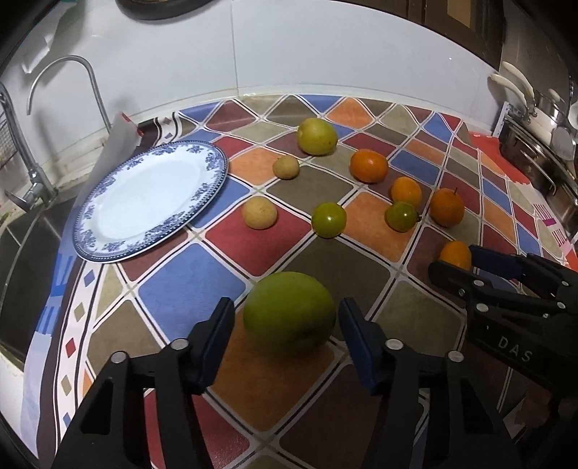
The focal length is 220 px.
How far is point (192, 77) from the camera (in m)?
0.29
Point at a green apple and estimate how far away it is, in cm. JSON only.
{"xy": [288, 311], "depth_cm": 9.9}
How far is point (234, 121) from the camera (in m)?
0.34
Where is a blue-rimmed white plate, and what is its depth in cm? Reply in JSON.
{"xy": [157, 191], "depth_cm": 22.7}
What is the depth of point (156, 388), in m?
0.05
